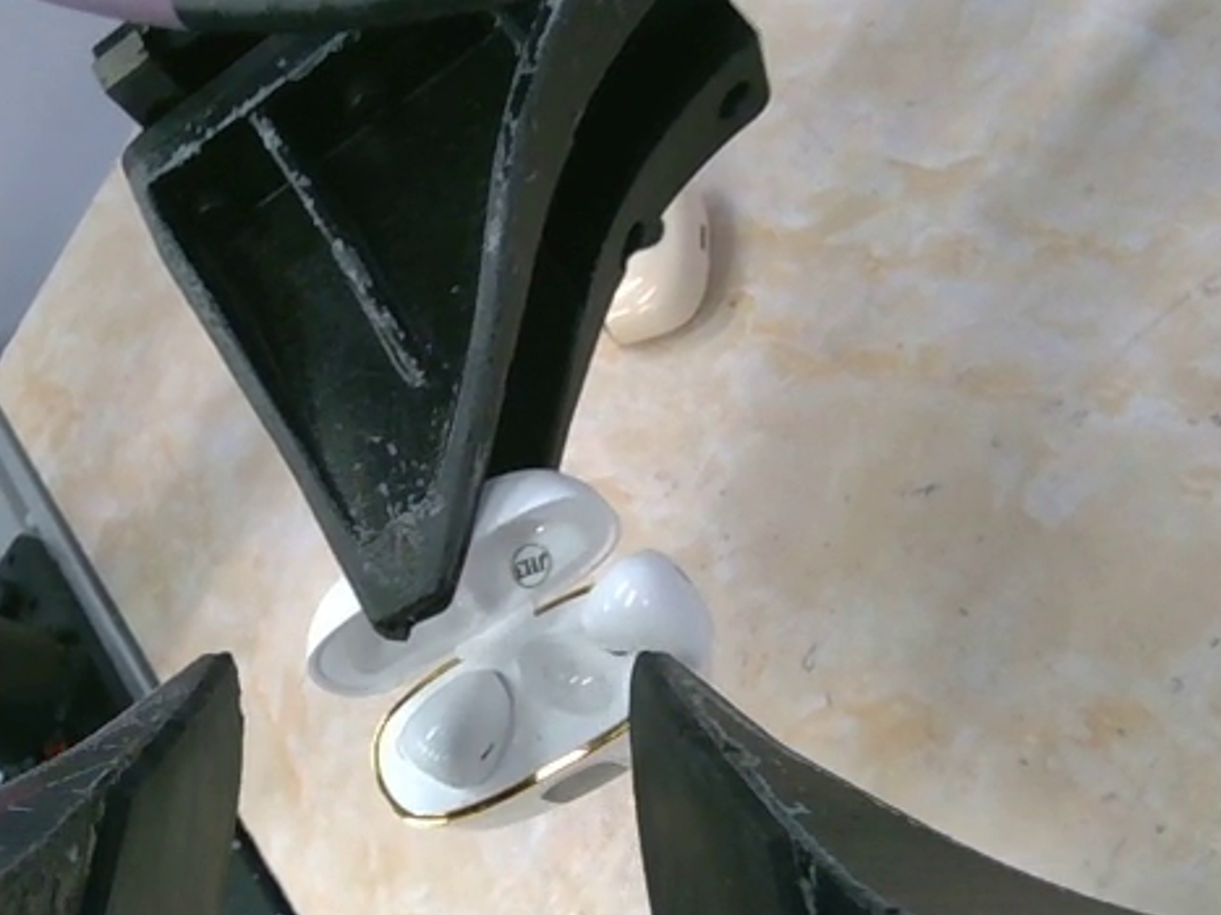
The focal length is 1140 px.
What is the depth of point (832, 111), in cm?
34.3
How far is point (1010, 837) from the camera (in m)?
0.254
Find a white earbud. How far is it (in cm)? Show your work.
Position in the image: (453, 741)
Edge pixels: (429, 775), (499, 677)
Apparent size = sqrt((499 - 429)^2 + (775 - 677)^2) = 120 px
Real size: about 1.8 cm
Distance = focal length * real size / apparent size = 1140 * 1.8 / 120 = 17.1 cm
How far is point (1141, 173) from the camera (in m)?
0.278
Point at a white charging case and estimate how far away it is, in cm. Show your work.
Position in the image: (537, 636)
Edge pixels: (375, 747), (665, 557)
Apparent size = sqrt((665 - 375)^2 + (747 - 557)^2) = 347 px
Real size: about 5.3 cm
Distance = focal length * real size / apparent size = 1140 * 5.3 / 347 = 17.4 cm
